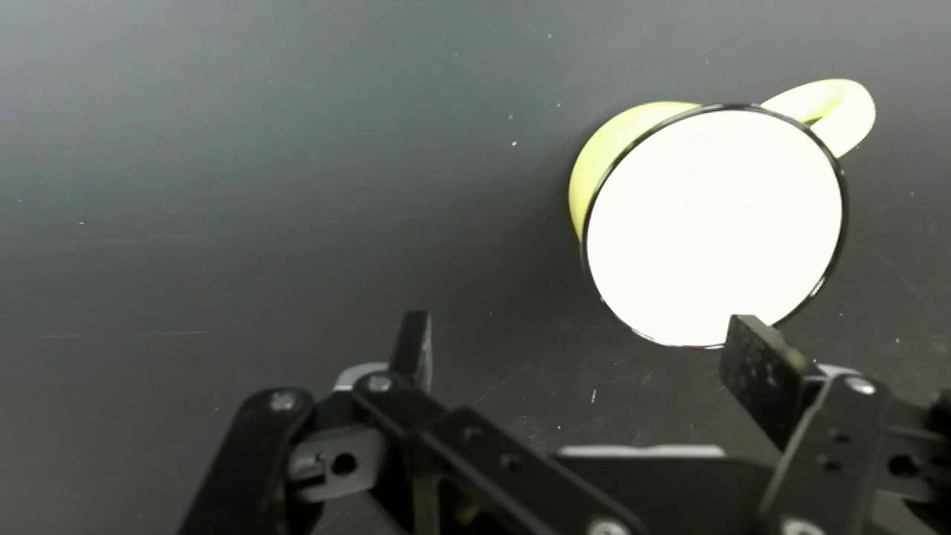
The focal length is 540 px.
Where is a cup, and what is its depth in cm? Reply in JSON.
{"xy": [714, 223], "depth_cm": 19.8}
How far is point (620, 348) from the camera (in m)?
0.317
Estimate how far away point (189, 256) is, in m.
0.300
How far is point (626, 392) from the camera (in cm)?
32.8
